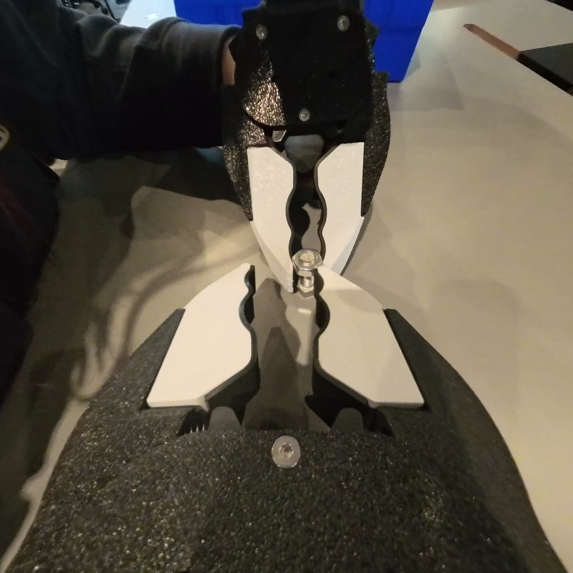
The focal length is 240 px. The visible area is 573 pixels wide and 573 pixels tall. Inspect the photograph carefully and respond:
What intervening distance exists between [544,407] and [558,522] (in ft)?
0.165

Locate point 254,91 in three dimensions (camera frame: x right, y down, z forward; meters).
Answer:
(-0.017, -0.103, 0.127)

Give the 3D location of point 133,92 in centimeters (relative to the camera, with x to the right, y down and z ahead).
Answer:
(-13.2, -16.7, 20.7)

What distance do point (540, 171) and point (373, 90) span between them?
209 millimetres

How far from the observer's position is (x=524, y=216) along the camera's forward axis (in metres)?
0.197

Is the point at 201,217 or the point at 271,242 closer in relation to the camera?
the point at 271,242

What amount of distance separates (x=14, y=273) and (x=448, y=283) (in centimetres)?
31.4

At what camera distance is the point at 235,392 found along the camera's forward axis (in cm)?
6.8

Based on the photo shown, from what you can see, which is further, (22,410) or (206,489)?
(22,410)

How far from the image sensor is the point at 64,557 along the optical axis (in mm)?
36

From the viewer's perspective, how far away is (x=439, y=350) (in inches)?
5.93

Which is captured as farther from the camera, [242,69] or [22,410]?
[22,410]

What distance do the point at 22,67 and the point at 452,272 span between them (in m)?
0.362

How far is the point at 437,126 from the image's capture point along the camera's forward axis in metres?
0.265

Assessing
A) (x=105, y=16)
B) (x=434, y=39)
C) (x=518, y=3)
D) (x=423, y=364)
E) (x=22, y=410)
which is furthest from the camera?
(x=518, y=3)

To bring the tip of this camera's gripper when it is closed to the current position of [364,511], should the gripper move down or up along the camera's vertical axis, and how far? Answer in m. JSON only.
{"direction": "down", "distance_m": 0.048}

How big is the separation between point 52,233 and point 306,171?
236 mm

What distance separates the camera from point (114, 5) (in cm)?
300.8

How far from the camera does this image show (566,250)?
0.179m

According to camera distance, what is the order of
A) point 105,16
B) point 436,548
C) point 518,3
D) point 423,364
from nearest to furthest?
point 436,548, point 423,364, point 105,16, point 518,3

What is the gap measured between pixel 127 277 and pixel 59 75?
0.184m

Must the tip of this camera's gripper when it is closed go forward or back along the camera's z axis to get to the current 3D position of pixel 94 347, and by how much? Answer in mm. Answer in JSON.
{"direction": "forward", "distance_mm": 24}

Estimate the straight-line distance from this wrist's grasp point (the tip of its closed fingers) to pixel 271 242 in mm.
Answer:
22

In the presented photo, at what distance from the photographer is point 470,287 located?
0.170 metres

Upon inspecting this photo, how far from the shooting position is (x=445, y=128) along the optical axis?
262 mm

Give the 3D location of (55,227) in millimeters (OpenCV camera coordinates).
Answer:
(-215, -55, 224)

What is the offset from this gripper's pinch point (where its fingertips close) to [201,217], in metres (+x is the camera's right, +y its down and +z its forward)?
(-0.078, -0.053, 0.078)
